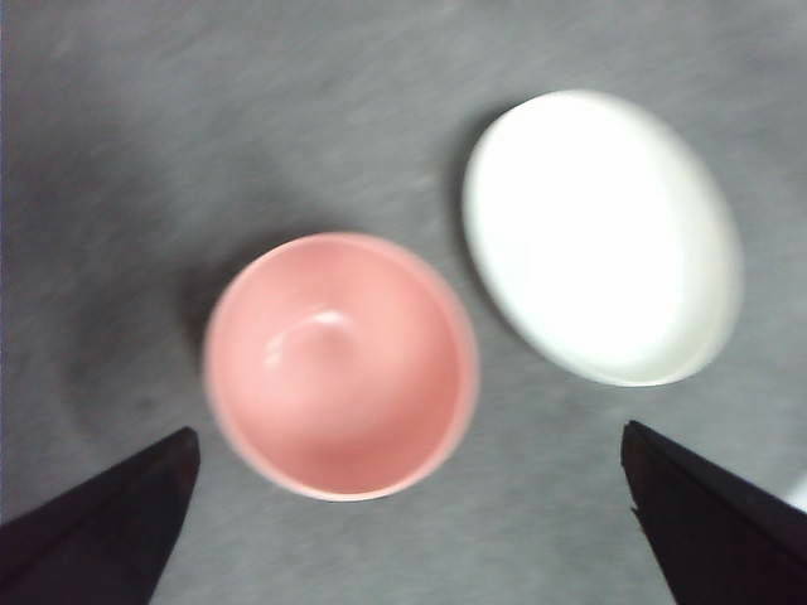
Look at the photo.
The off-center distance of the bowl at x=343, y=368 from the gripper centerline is 4 cm to the left.
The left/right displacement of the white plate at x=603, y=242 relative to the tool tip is 13 cm to the right.
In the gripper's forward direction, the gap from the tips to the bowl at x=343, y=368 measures 17 cm.
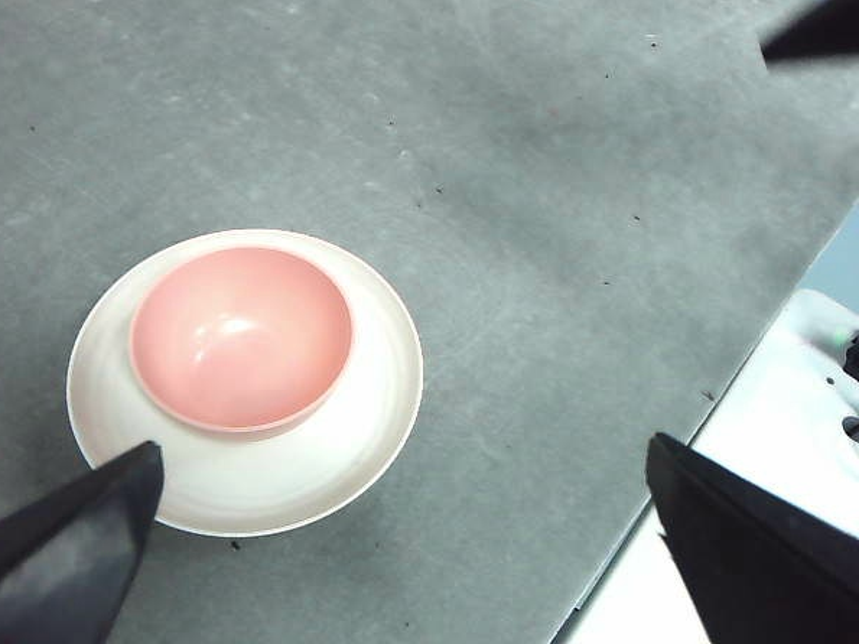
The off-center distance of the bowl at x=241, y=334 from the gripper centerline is 11 cm to the left.
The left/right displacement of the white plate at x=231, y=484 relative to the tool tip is 10 cm to the left.
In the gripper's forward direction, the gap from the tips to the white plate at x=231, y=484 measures 20 cm.
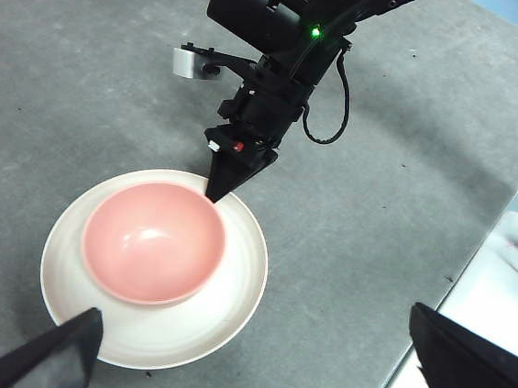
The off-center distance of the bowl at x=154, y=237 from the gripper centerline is 10 cm to the left.
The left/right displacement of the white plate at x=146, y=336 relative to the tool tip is 10 cm to the left.
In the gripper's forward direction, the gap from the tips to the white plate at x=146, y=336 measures 20 cm.
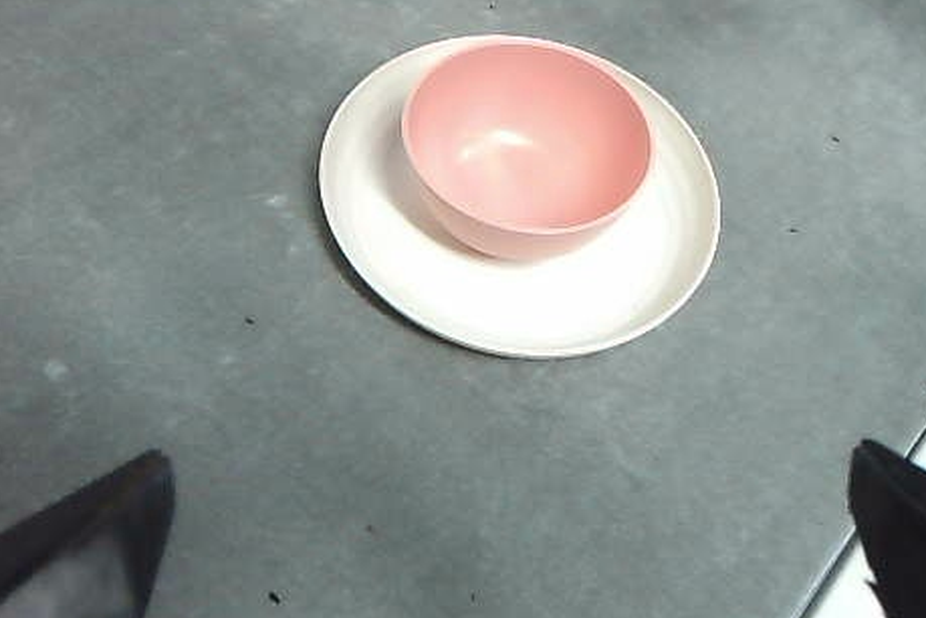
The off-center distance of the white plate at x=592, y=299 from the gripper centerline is 4 cm to the right.
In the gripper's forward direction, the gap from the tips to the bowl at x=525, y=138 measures 37 cm.
